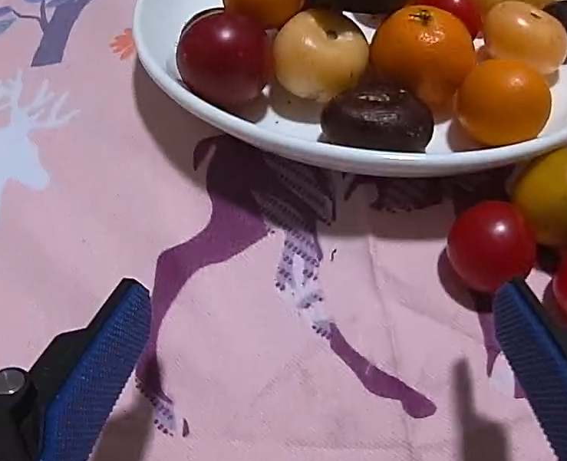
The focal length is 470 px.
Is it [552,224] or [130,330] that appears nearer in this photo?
[130,330]

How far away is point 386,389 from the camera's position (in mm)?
139

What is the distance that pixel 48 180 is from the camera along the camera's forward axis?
19.5 centimetres

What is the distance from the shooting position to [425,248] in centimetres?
16.5

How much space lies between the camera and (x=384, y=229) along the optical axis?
170 mm

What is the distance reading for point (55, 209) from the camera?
18.5 cm

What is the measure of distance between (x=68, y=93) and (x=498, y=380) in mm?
240

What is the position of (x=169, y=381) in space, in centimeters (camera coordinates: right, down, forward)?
(-3.7, 5.0, 14.5)

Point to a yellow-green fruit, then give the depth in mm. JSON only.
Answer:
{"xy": [561, 198], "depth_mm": 137}

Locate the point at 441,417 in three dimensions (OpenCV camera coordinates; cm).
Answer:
(4.7, 5.9, 13.1)

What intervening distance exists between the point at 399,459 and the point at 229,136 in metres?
0.141

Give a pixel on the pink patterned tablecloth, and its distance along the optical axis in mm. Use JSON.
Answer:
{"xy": [23, 190], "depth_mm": 190}

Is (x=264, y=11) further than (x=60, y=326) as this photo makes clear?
Yes

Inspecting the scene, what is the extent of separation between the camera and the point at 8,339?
15.1 centimetres

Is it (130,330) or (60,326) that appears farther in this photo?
(60,326)

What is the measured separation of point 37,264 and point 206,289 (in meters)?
0.071

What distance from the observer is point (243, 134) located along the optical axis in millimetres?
155

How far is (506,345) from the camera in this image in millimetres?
104

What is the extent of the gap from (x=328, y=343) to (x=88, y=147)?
140 millimetres
